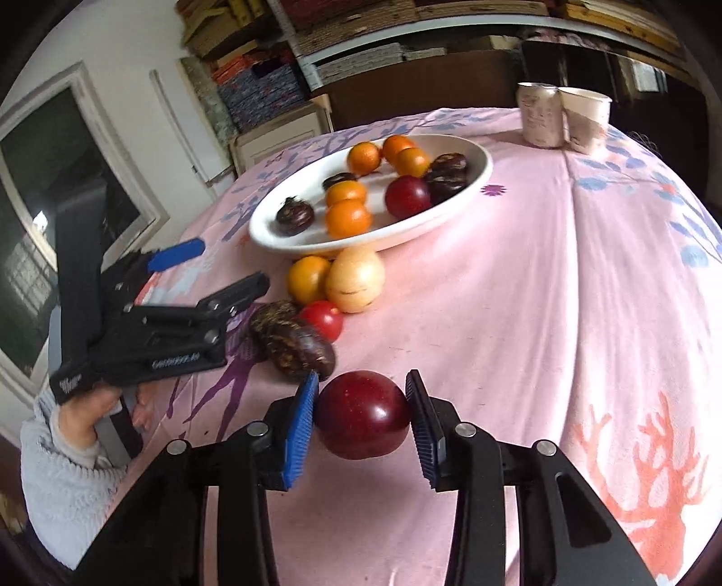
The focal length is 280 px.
Looking at the surface at (242,126) and the dark red plum located at (362,413), what sits nearer the lens is the dark red plum located at (362,413).
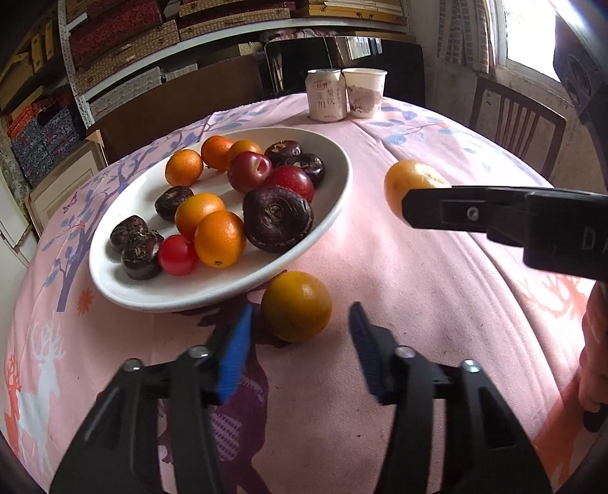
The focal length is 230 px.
Looking at the darker orange located at (296,306) and the round bench located at (437,266), what sits nearer the lens is the darker orange.
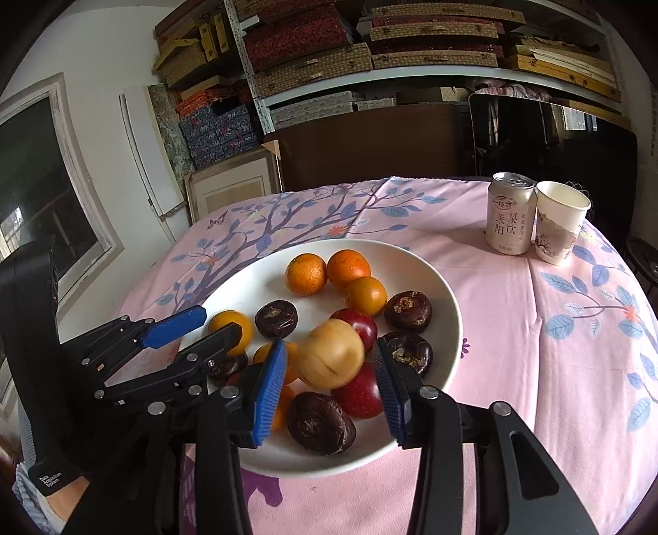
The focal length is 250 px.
Looking at the drink can located at (511,213) and the pink tablecloth located at (514,313), what sits nearer the lens is the pink tablecloth.
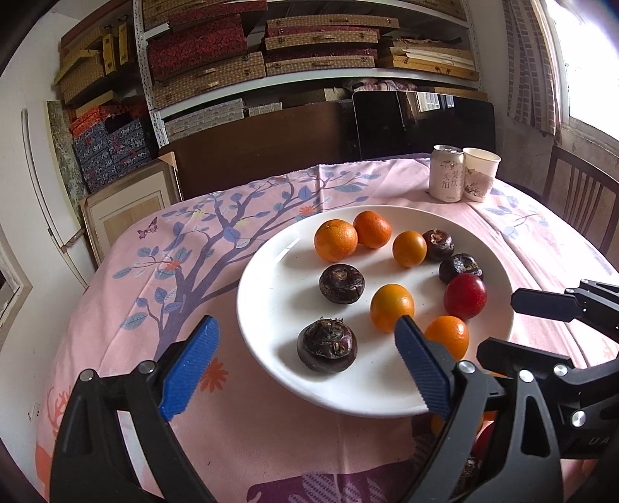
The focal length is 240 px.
Looking at the drink can located at (447,173) and the red plum located at (464,296), what sits nearer the lens is the red plum.
